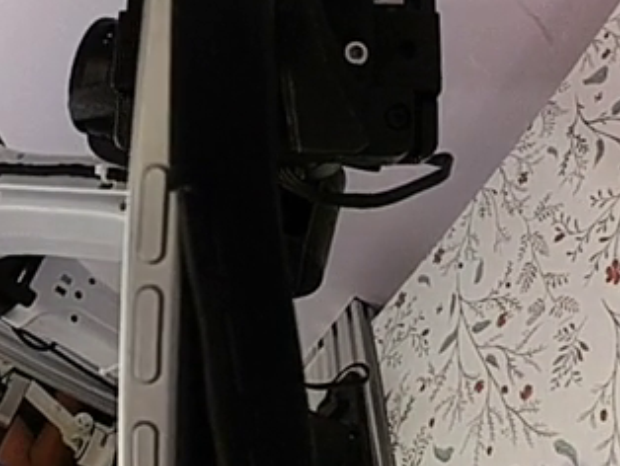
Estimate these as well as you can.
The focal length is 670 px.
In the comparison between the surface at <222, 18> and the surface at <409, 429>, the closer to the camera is the surface at <222, 18>.
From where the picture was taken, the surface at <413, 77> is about twenty centimetres away.
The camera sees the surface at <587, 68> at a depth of fifty-seven centimetres.
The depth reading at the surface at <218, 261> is eight centimetres.
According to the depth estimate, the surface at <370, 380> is sixty-six centimetres from the camera.
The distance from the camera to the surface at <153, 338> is eight centimetres.
